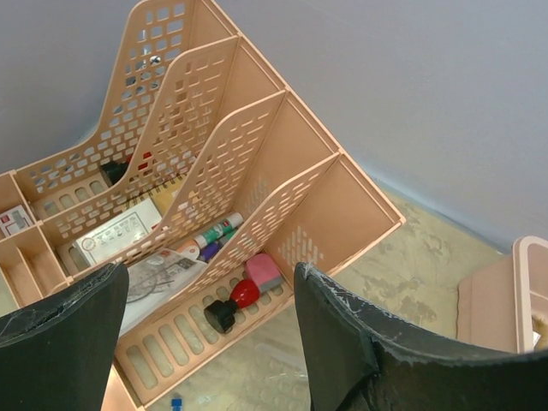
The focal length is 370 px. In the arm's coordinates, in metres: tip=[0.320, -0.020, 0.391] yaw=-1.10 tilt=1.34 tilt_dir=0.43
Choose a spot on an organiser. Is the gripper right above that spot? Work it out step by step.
Organiser: at (227, 93)
Where the gripper would land: (162, 366)
Error right in the image ≈ 0.040 m
Error up in the image ≈ 0.279 m
Image right, in the arm's axes = (cos(yaw), sin(yaw)) = (cos(-1.10), sin(-1.10)) = (0.454, -0.891)
Image up, in the arm's axes = (-sin(yaw), cos(yaw)) = (0.891, 0.454)
Move = error right * image right + error up * image up = 0.040 * (0.454, -0.891) + 0.279 * (0.891, 0.454) = (0.267, 0.091) m
Goal = tip + move = (0.320, -0.020) + (0.267, 0.091) = (0.587, 0.071) m
Length of the move = sqrt(0.267^2 + 0.091^2) = 0.282 m
Lined up (within 0.02 m)? 0.282 >= 0.02, so no
